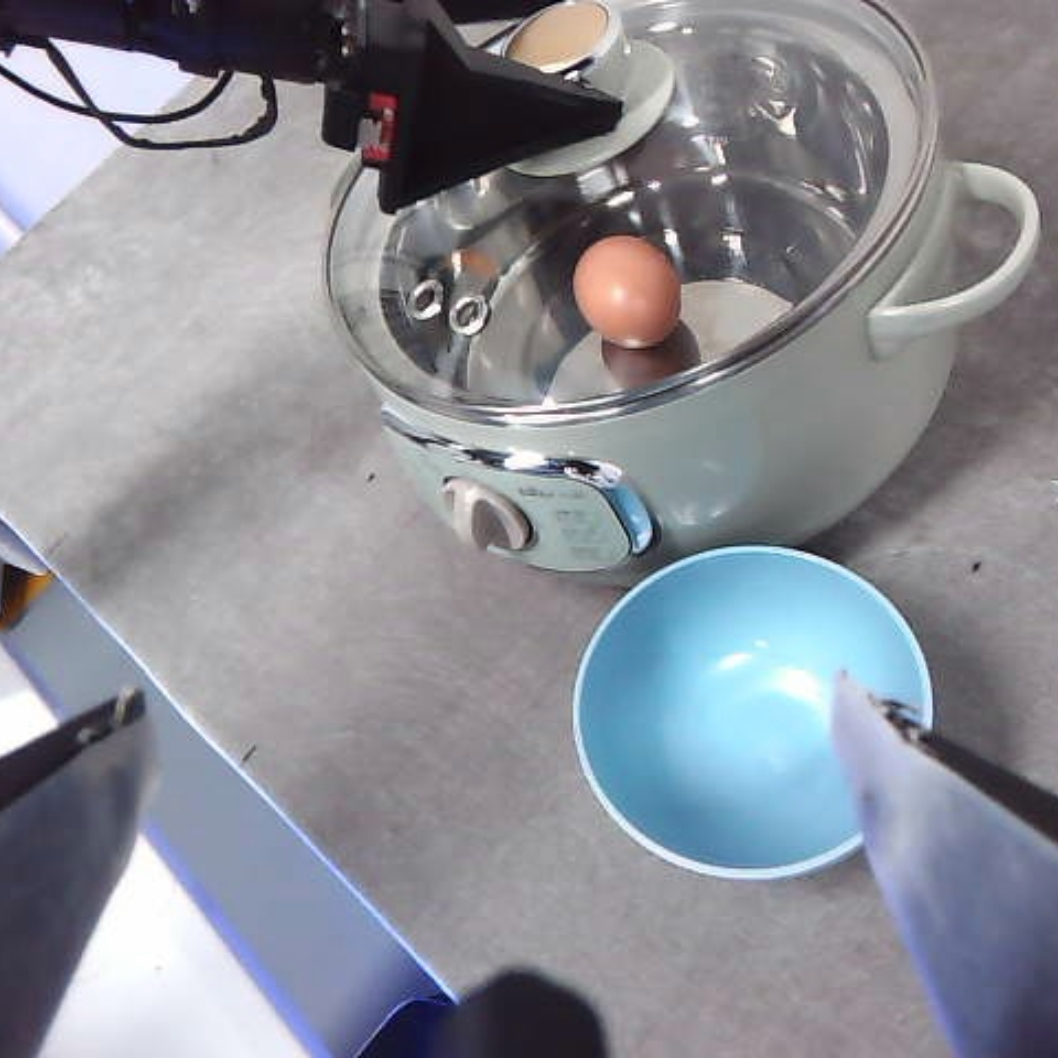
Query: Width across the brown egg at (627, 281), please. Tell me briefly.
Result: 1.8 inches or so.
